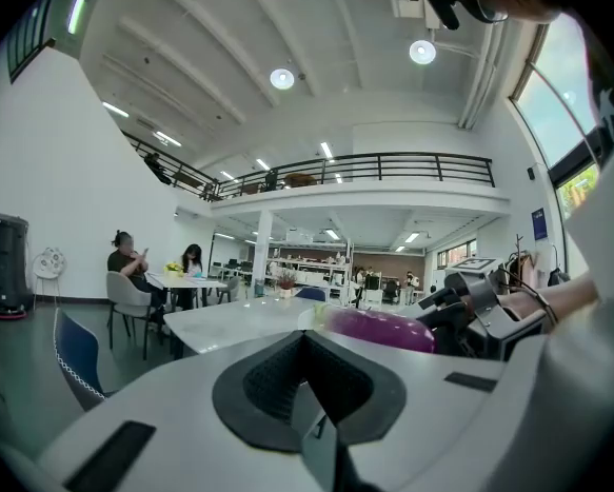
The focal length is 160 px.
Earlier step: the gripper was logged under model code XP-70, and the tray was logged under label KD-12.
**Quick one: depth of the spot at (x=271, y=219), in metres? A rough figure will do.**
Judging by eye, the spot at (x=271, y=219) is 3.9 m from the camera.

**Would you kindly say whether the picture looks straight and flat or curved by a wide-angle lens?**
It looks curved by a wide-angle lens, with dark rounded corners.

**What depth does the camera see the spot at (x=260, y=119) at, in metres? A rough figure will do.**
The range from the camera to the spot at (x=260, y=119) is 4.8 m.

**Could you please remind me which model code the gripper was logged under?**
The gripper was logged under model code XP-70.

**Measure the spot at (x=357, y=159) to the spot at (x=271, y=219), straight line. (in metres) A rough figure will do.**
A straight line from the spot at (x=357, y=159) to the spot at (x=271, y=219) would be 2.6 m long.

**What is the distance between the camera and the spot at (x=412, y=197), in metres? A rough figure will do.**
The z-distance from the camera to the spot at (x=412, y=197) is 2.7 m.

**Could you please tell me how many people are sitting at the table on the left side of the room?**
There are two people sitting at that table.

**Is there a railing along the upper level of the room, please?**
Yes, a dark railing runs along the upper level.

